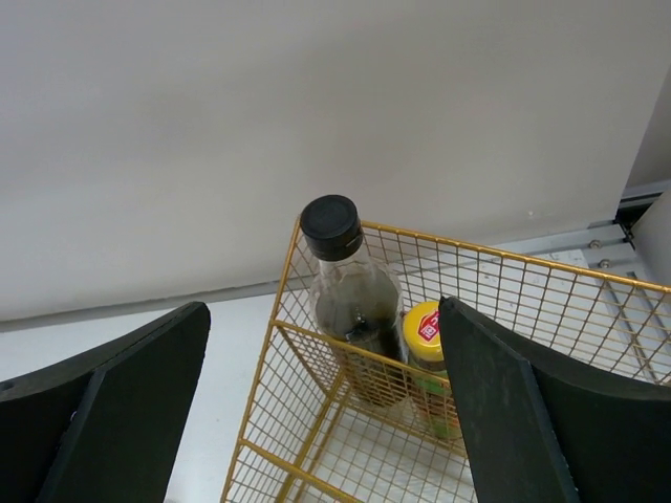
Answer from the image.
From the end effector fingertips to the yellow-capped jar at <430, 341> it is 3.9 inches.
To reach the dark black-capped bottle at <350, 287>, the hand has to go right.
Along where the gripper points, the separation between its tips and the dark black-capped bottle at <350, 287> is 2.6 inches.
